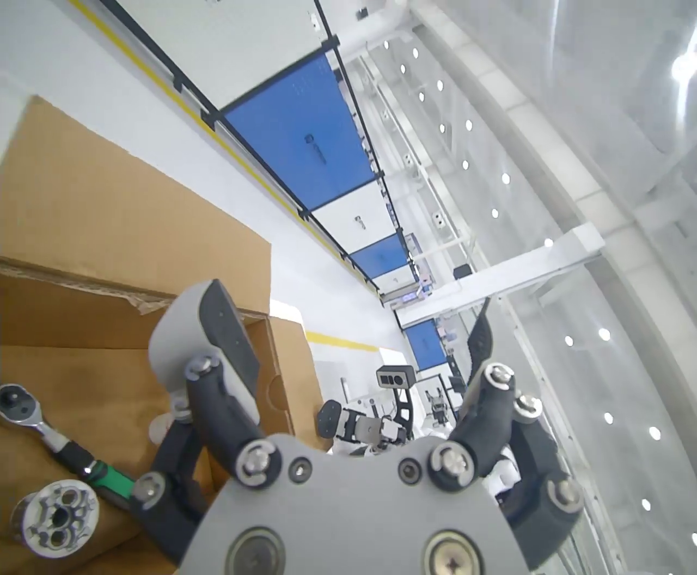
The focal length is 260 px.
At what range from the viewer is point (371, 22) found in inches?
208.10

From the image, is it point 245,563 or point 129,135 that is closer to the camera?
point 245,563

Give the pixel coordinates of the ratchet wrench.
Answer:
(32,415)

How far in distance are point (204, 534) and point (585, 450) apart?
799.3 cm

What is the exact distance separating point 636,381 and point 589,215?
3181mm

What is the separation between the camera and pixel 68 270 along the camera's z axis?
0.574ft

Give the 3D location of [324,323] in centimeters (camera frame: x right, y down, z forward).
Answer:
(-33.1, 39.1, 279.3)

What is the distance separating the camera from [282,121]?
2167 millimetres

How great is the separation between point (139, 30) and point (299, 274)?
6.687 feet

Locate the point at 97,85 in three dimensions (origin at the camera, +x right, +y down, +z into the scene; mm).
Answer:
(-1257, -980, 1134)

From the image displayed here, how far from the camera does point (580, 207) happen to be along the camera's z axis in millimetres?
4096

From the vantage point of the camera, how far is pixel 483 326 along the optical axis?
0.11 meters

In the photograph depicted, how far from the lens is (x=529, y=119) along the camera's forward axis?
14.692 feet

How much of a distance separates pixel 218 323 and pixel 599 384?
7.46m

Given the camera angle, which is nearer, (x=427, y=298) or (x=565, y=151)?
(x=565, y=151)

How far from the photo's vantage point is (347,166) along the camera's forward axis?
2.75m

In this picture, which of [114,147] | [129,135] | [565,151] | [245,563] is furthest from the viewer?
[565,151]

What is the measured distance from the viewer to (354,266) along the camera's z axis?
4.88 m
